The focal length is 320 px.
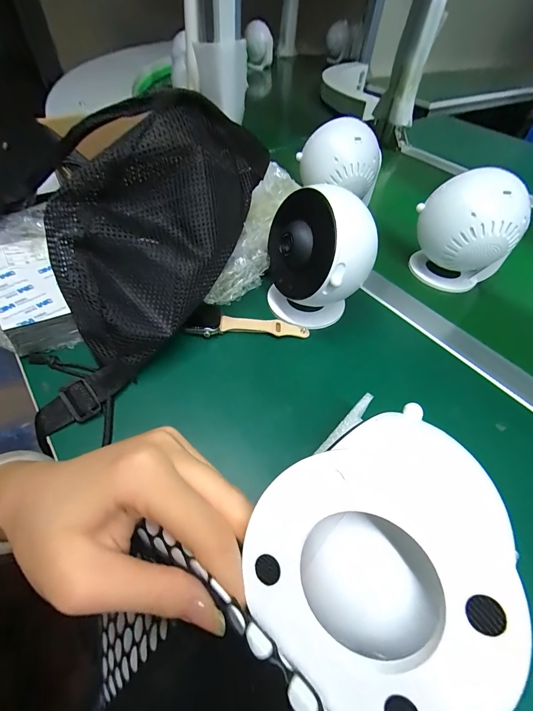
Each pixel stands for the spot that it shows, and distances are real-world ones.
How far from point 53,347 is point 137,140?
19.2cm

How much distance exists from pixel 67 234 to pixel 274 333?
19.0 centimetres

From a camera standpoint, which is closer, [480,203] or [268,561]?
[268,561]

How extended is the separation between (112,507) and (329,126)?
1.625ft

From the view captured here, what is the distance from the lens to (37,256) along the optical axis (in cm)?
31.7

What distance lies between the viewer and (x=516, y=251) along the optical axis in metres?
0.52

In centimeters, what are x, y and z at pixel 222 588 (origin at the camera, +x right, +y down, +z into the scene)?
(-1.6, 8.2, 11.3)

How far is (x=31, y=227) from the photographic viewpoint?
1.058ft

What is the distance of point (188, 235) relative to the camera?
27.6cm

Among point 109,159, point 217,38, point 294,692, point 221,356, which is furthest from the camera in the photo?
point 217,38

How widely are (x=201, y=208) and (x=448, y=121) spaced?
1036 millimetres

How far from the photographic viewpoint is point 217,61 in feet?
1.34

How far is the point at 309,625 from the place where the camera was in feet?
0.37

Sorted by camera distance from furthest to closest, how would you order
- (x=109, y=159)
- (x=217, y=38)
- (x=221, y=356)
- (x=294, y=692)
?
(x=217, y=38) > (x=221, y=356) > (x=109, y=159) > (x=294, y=692)

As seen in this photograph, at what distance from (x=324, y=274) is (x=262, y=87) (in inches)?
55.84

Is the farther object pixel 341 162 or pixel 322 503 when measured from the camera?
pixel 341 162

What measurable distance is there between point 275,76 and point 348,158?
5.401 ft

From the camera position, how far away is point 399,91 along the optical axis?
2.194 ft

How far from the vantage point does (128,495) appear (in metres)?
0.12

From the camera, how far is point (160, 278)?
0.26 metres

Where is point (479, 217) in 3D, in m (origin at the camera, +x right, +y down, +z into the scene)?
(0.218, -0.141, 0.329)

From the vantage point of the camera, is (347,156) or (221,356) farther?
(347,156)

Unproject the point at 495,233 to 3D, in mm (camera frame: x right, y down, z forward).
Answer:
(235, -125, 329)
